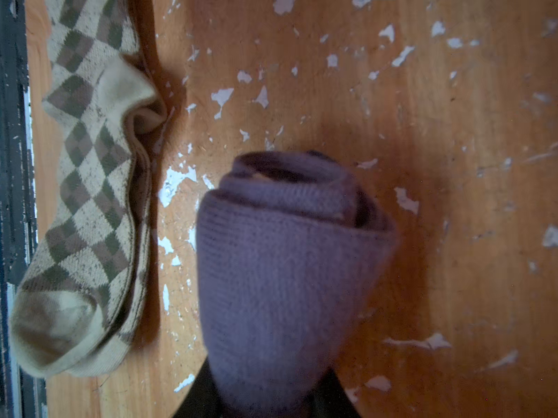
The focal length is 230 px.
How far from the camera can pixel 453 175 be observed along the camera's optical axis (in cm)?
9.2

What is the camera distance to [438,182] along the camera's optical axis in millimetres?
94

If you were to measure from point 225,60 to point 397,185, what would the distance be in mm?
103

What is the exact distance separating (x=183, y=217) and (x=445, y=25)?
144 mm

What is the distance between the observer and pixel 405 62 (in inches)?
3.78

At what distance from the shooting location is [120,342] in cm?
13.1

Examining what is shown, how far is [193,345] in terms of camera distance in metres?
0.134

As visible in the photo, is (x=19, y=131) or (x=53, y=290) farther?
(x=19, y=131)

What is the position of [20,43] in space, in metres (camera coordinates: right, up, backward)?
(-0.229, 0.137, -0.189)

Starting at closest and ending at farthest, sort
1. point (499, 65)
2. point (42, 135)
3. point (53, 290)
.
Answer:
point (499, 65) < point (53, 290) < point (42, 135)

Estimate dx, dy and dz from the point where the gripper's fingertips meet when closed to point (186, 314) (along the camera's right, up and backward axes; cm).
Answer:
(-4.7, -0.9, -4.0)

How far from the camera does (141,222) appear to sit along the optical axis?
0.446 feet

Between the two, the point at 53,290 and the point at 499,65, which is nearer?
the point at 499,65

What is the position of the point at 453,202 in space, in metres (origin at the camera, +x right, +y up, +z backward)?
(0.065, 0.003, -0.093)

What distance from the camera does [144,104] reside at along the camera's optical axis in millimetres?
117

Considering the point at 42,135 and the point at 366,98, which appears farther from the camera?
the point at 42,135

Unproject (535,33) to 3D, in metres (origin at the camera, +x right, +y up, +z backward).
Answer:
(0.086, 0.056, -0.084)

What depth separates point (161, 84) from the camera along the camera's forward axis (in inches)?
5.36

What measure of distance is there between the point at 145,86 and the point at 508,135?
156 millimetres

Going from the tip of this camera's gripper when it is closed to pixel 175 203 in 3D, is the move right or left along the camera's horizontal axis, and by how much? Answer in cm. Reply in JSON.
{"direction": "left", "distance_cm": 5.5}

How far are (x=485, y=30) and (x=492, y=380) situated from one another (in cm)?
11.8

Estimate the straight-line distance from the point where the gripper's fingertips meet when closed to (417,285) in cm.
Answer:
6.5

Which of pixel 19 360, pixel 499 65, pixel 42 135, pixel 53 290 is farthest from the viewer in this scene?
pixel 42 135

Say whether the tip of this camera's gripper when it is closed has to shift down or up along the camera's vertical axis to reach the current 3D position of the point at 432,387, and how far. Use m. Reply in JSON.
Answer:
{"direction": "down", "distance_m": 0.017}

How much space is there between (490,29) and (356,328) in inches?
4.64

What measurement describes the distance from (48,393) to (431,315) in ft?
0.924

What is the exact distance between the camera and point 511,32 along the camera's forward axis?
0.085 metres
